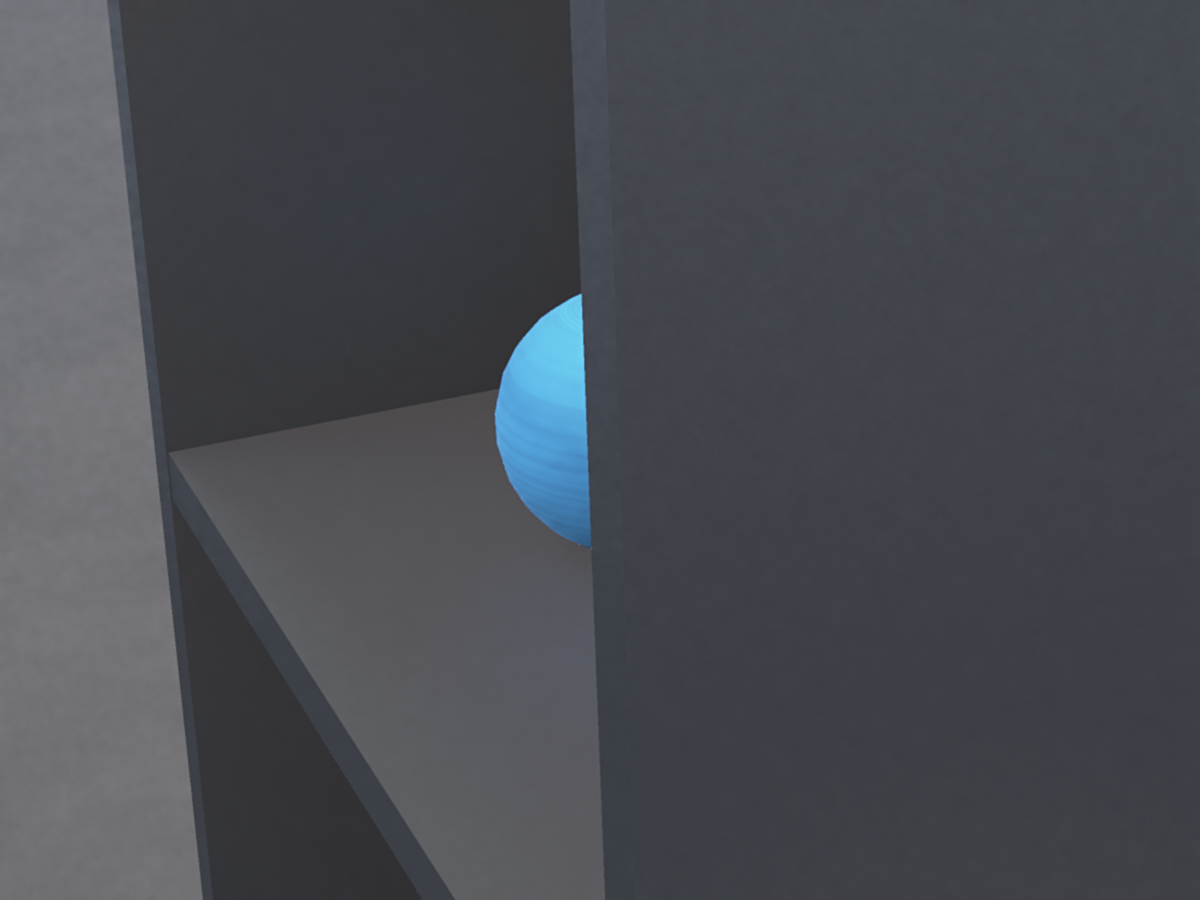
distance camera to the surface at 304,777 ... 0.746 metres
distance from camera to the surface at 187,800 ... 1.019 metres
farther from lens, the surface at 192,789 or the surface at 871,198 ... the surface at 192,789
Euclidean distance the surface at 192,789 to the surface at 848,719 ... 0.343 metres
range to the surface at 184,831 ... 1.002 metres
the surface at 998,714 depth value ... 0.445 metres
